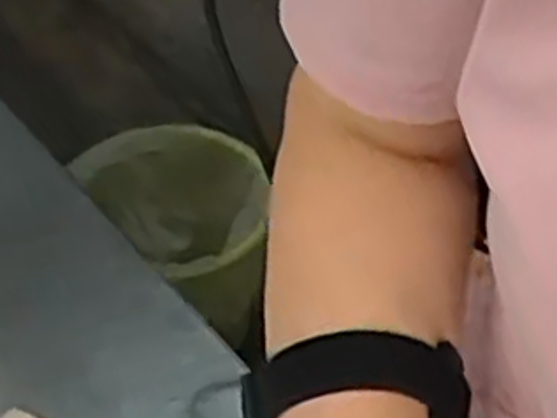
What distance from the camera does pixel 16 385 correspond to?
0.514 meters

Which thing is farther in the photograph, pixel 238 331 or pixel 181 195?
pixel 181 195

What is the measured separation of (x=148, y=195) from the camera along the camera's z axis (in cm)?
149.4

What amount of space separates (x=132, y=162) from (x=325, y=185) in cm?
110.1

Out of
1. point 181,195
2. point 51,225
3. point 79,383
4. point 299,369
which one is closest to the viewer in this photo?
point 299,369

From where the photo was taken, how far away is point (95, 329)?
55.8 centimetres

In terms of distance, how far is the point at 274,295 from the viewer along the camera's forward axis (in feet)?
1.265

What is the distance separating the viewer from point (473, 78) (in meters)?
0.281

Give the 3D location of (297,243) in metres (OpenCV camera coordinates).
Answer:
(0.007, 0.012, 0.387)

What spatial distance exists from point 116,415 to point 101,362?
0.111ft

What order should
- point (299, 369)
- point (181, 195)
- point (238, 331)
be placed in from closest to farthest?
point (299, 369)
point (238, 331)
point (181, 195)

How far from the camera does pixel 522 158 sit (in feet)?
0.892

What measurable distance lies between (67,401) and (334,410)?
0.208m

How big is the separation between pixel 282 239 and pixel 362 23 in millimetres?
107

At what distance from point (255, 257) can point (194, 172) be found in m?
0.187

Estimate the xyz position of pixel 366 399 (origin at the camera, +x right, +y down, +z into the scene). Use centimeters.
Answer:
(2.8, 6.2, 34.8)

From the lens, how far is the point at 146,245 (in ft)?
5.009

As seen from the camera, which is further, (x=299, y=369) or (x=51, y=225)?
(x=51, y=225)

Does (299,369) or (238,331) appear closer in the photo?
(299,369)

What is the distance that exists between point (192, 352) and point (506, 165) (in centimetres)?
29.9

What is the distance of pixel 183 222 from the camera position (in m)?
1.524

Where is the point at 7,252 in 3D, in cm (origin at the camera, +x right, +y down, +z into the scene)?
(-14.4, 2.3, 58.6)

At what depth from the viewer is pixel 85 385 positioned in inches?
20.72
